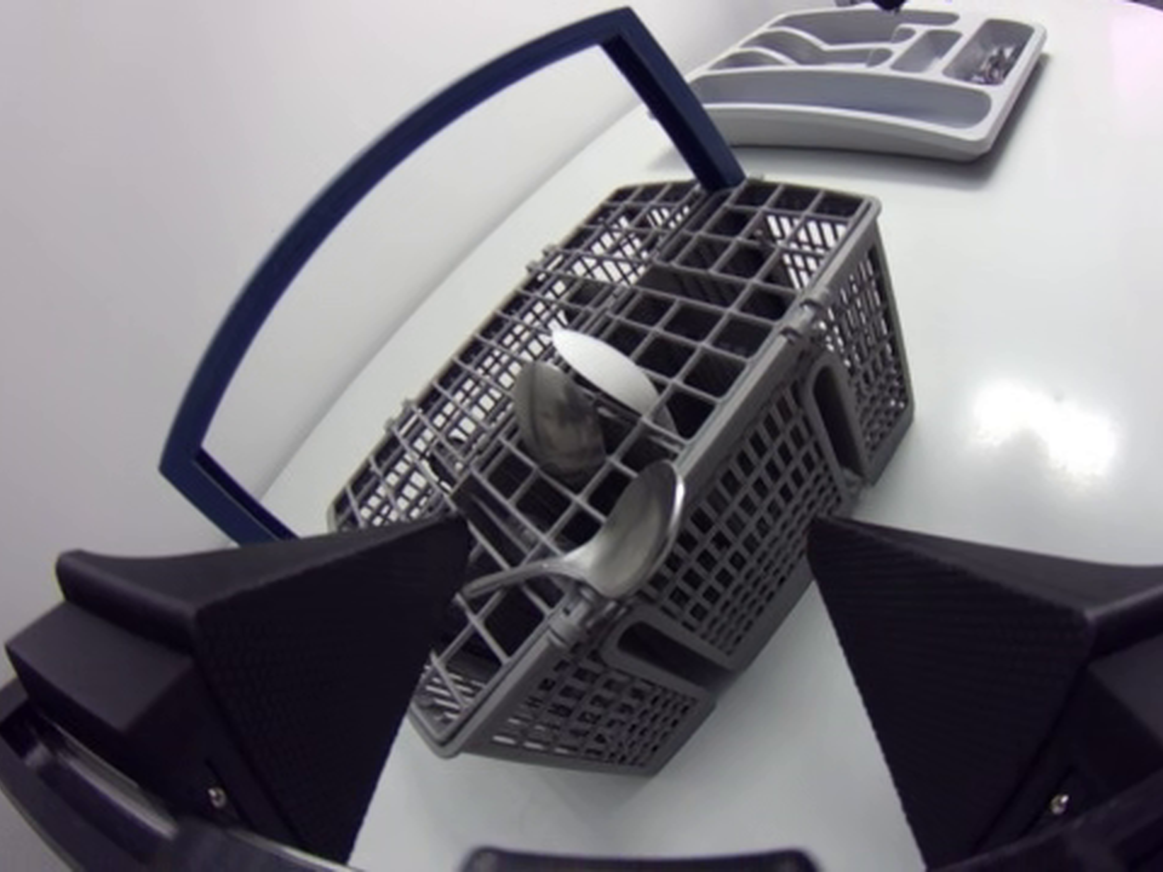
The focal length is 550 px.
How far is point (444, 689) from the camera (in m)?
0.13
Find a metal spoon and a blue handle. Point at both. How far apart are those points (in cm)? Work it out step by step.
Metal spoon: at (556, 412), depth ≈ 14.4 cm
Blue handle: at (616, 32), depth ≈ 15.5 cm
Difference across the image ≈ 12.7 cm
Depth difference = 15.5 - 14.4 = 1.1 cm
Straight-line distance = √(difference across the image² + depth difference²) = √(12.7² + 1.1²) = 12.7 cm
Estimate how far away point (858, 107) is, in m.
0.42
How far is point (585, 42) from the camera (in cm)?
15.0
